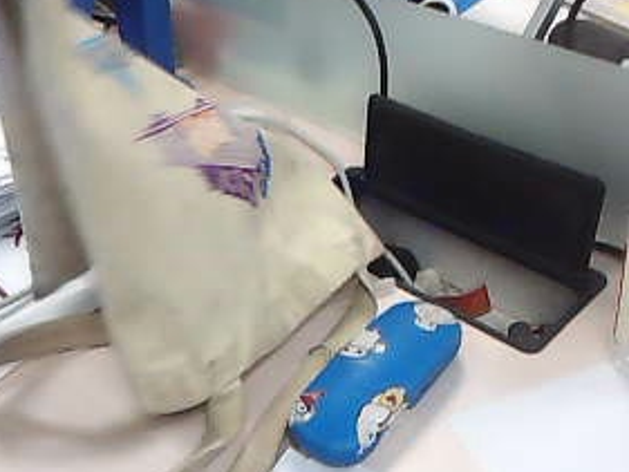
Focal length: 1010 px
(1) What's the difference between how far the point at (536,126) is and how far the bag at (173,202) is from the camera in metres? No need to be exact.
Solution: Looks like 0.16 meters.
(2) Which object, the point at (209,27) or the point at (124,240), has more distance to the camera?
Solution: The farther one is the point at (209,27).
(3) What depth does the camera see the point at (493,3) at in metres? No need to be exact.
Solution: I'd estimate 1.10 meters.
(4) Distance from the point at (374,34) to the bag at (173,202) in metres? No need to be exact.
Solution: The distance is about 0.30 meters.
(5) Measure the straight-line distance from the point at (536,126) to the point at (493,3). Use metres. No need to be exact.
Solution: roughly 0.30 meters
(6) What's the distance to the point at (374,34) from the camera position in metres? No need to be exact.
Solution: It's roughly 0.89 meters from the lens.
(7) Can you tell if the point at (484,227) is more than 0.4 meters away from the camera? True or false?
Solution: true
